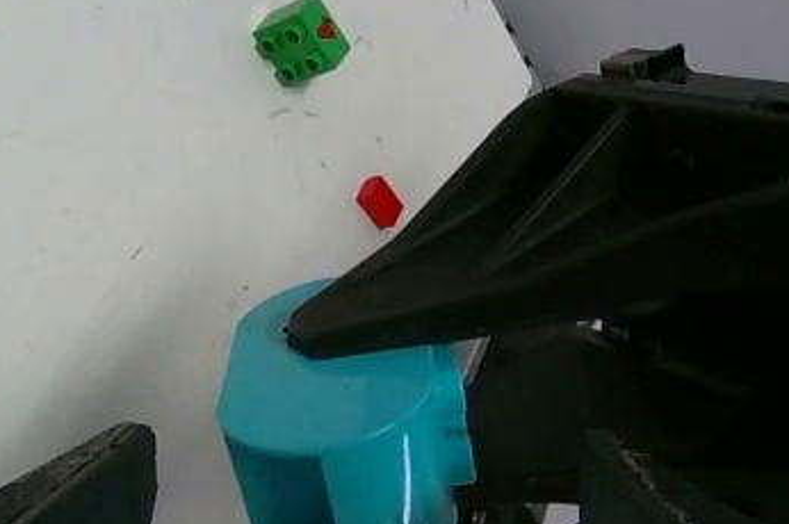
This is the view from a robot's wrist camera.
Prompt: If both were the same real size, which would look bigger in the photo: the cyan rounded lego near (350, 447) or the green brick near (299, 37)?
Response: the cyan rounded lego

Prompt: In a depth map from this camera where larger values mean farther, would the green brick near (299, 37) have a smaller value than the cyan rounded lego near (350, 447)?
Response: no

